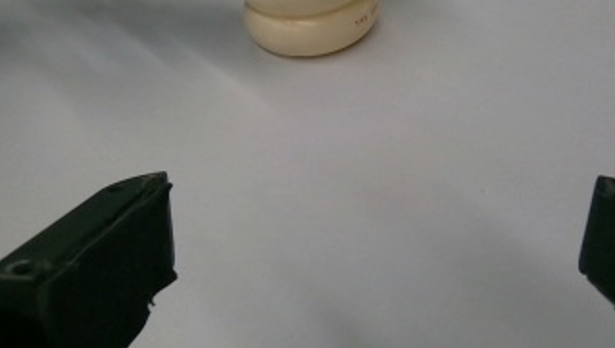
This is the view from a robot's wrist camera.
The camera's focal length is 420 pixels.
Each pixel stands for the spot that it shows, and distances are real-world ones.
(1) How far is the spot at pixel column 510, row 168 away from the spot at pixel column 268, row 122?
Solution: About 14.3 centimeters.
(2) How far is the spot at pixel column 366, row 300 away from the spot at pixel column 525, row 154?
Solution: About 11.5 centimeters.
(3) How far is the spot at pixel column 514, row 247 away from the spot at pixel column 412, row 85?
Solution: About 12.4 centimeters.
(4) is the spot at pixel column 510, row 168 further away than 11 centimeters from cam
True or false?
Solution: True.
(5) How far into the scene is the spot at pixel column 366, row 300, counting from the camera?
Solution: About 18.0 centimeters.
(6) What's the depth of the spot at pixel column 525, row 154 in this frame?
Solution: About 21.3 centimeters.
